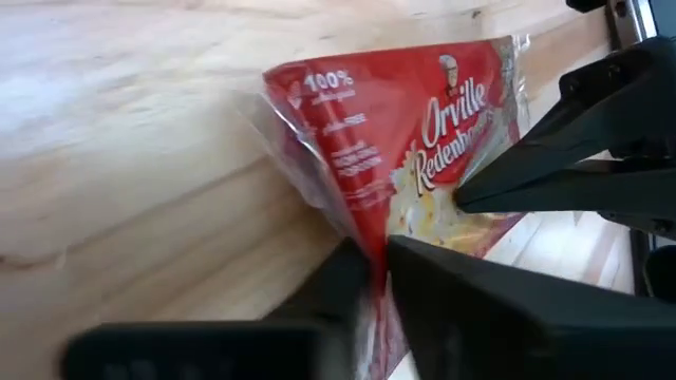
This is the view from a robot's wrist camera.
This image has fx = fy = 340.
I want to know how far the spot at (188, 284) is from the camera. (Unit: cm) It's about 8.3 centimetres away.
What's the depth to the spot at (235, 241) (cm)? Depth: 9.1 centimetres.
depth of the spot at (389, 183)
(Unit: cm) About 10.7 centimetres.
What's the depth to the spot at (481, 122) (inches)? The spot at (481, 122) sits about 5.9 inches away.
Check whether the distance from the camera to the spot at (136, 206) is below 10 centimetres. Yes
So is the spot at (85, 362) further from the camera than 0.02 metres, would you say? Yes
